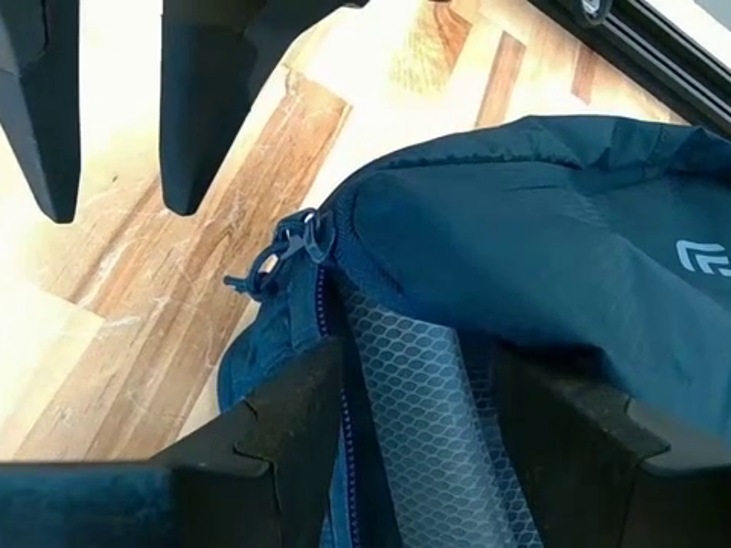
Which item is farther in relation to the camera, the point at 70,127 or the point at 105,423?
the point at 105,423

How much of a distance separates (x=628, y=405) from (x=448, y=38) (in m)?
0.311

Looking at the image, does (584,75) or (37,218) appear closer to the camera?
(37,218)

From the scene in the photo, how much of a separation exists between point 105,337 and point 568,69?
1.186 ft

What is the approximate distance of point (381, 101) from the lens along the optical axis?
28.3cm

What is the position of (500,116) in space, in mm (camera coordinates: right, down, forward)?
(88, -103, 320)

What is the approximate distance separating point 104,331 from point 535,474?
165 millimetres

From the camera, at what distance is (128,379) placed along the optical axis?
18.5cm

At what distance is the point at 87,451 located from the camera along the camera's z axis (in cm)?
17.2

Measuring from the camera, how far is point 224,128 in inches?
5.34

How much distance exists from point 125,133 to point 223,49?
4.53 inches

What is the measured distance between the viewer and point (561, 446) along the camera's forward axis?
0.242 feet

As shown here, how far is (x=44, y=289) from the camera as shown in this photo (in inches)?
7.24

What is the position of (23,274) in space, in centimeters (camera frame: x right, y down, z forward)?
(-12.5, 0.0, 18.3)

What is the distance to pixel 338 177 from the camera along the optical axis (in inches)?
9.95

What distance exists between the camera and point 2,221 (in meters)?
0.186

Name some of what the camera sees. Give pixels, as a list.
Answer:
- gray mesh strap panel (402, 404)

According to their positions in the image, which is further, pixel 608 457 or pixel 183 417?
pixel 183 417
